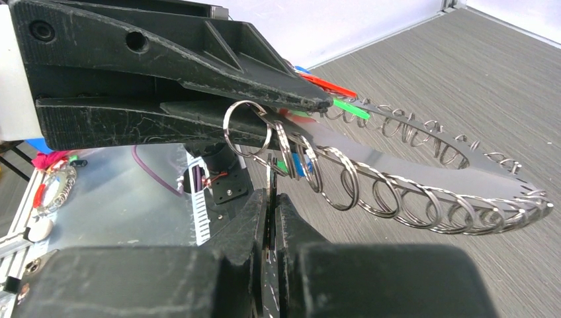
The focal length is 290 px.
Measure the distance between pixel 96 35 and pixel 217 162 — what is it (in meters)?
0.489

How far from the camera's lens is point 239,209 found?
1.763 ft

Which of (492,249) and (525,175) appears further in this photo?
(525,175)

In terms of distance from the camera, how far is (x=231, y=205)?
54.8cm

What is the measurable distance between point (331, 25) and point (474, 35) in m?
0.355

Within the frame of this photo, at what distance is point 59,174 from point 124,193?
0.251 m

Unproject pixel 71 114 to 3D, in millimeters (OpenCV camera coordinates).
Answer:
(-85, -20, 117)

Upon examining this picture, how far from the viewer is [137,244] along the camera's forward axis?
0.552 m

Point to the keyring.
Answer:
(423,199)

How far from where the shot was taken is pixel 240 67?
0.121 m

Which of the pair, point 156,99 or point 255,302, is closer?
point 255,302

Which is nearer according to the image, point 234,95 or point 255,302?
point 255,302

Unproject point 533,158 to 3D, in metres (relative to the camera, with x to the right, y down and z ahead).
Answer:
(0.413, -0.007, 0.456)

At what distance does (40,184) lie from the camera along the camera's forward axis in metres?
0.755

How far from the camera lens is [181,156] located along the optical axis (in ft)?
2.249

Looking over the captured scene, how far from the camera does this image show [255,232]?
3.54 inches

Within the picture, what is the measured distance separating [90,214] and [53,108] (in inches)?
25.27

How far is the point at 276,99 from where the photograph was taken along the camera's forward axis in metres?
0.110
